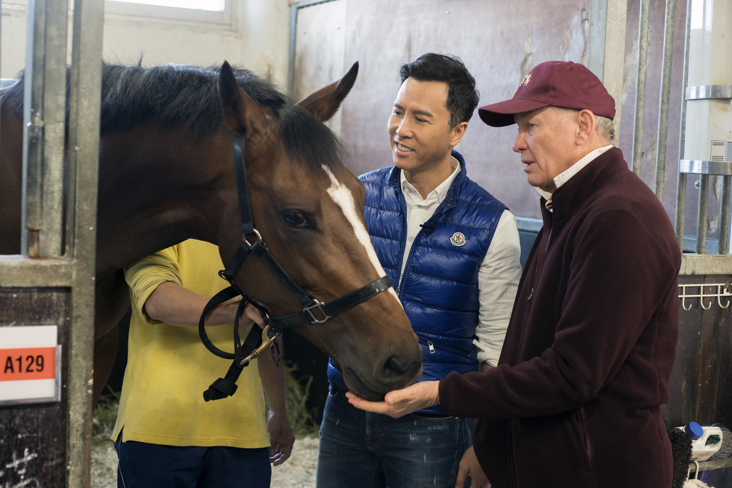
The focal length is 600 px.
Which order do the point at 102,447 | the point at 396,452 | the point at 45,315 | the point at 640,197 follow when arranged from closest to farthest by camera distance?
the point at 45,315 → the point at 640,197 → the point at 396,452 → the point at 102,447

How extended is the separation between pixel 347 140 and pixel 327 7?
0.95m

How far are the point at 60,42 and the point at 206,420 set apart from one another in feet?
2.60

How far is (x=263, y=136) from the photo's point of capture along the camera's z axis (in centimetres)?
115

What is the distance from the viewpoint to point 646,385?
1030mm

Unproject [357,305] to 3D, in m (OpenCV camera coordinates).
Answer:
(-0.01, 0.11, 1.09)

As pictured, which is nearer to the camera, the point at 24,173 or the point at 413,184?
the point at 24,173

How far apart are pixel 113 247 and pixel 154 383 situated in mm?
301

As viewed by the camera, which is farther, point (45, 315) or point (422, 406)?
point (422, 406)

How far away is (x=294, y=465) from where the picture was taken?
309cm

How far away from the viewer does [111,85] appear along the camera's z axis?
122 centimetres

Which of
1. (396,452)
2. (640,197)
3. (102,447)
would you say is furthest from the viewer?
(102,447)

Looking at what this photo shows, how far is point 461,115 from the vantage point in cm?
155

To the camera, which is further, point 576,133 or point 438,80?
point 438,80

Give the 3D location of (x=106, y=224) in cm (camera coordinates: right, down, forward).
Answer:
(-55, -4, 126)

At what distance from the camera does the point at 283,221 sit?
3.71ft

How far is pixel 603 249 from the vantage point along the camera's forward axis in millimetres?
988

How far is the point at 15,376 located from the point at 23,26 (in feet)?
11.9

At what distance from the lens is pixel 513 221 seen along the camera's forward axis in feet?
4.84

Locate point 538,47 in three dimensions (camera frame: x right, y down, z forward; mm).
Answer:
(785, -897, 2719)

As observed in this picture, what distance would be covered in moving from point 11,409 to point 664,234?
1.04 m

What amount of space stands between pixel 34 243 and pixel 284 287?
0.45m

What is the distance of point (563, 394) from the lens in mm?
1020
